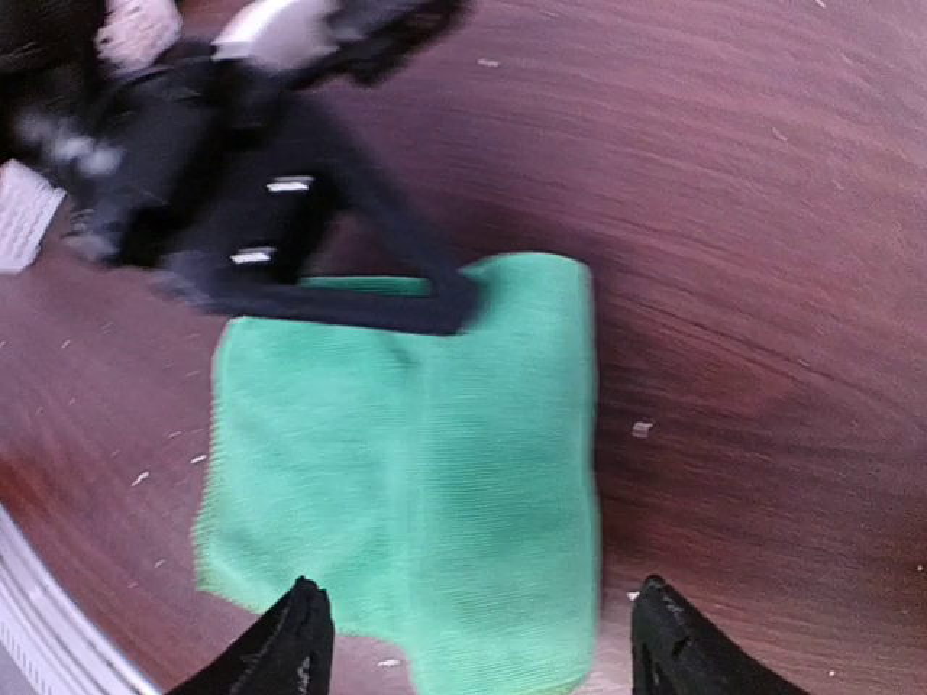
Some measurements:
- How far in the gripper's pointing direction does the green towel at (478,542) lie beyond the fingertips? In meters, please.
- Approx. 0.048 meters.
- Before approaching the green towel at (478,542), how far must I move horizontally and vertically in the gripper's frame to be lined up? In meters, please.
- Right: 0.001 meters and down: 0.030 meters.
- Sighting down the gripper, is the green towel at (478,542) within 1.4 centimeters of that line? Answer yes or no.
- No.
